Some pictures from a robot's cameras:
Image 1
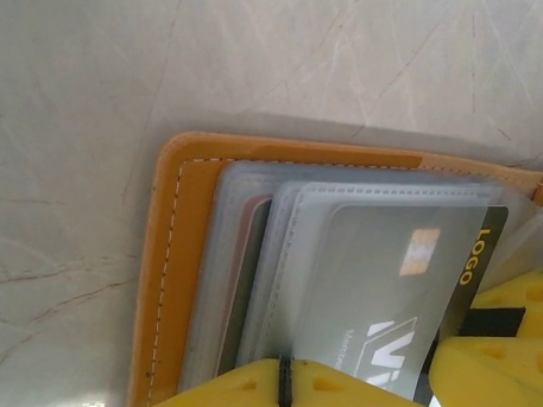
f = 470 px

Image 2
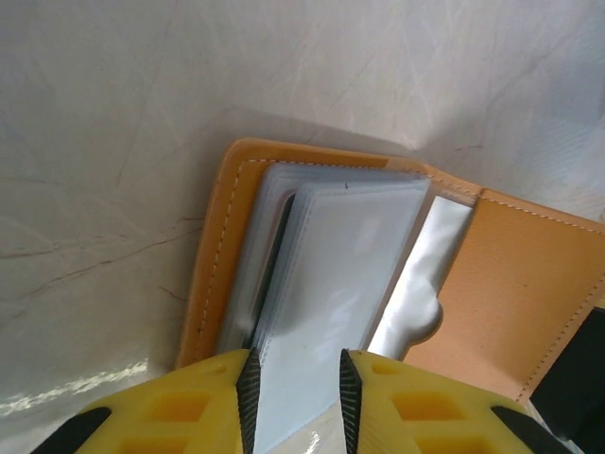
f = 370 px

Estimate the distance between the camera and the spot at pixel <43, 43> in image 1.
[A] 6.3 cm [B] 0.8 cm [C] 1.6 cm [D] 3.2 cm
[A] 6.3 cm

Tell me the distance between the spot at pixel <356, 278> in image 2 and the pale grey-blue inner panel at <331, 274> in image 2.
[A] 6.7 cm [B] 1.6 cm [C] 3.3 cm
[B] 1.6 cm

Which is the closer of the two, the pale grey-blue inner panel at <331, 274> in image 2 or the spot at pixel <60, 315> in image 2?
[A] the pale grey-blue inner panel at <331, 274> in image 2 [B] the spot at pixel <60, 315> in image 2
[B] the spot at pixel <60, 315> in image 2

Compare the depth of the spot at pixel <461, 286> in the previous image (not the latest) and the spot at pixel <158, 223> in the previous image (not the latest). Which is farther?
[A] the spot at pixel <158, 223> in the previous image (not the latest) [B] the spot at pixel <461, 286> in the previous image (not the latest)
[B] the spot at pixel <461, 286> in the previous image (not the latest)

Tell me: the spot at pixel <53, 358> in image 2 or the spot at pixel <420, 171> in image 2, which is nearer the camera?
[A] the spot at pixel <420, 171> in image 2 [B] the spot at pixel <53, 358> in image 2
[B] the spot at pixel <53, 358> in image 2

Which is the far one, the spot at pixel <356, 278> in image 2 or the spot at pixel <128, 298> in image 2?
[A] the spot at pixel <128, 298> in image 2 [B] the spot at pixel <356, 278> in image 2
[B] the spot at pixel <356, 278> in image 2

